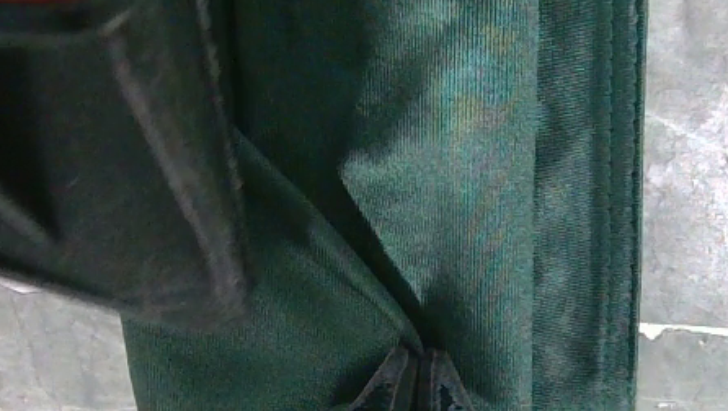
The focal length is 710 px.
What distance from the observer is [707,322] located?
139mm

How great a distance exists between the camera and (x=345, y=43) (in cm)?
13.7

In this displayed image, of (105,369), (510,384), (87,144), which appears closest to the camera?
(87,144)

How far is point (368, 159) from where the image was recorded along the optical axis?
5.55 inches

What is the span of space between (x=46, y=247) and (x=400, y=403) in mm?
54

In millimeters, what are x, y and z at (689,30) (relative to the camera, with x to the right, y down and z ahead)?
(59, -32, 125)

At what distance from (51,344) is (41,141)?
10.5 cm

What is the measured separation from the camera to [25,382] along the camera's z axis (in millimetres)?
177

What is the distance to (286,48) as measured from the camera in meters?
0.139

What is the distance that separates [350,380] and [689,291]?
7.5cm

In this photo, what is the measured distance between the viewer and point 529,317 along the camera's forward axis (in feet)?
0.476

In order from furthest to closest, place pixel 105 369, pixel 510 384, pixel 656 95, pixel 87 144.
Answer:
1. pixel 105 369
2. pixel 510 384
3. pixel 656 95
4. pixel 87 144

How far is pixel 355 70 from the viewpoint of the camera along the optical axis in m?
0.138

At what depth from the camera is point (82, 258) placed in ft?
0.335

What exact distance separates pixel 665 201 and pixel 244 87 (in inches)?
3.35

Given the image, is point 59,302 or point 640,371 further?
point 59,302

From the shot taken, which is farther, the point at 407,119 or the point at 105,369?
the point at 105,369

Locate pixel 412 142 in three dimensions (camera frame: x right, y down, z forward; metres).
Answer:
(0.010, -0.012, 0.137)

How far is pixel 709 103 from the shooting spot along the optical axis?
0.127m

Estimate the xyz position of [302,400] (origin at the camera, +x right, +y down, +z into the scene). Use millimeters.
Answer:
(-13, 43, 155)

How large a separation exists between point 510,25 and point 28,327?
128 millimetres

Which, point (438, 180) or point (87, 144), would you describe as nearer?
point (87, 144)
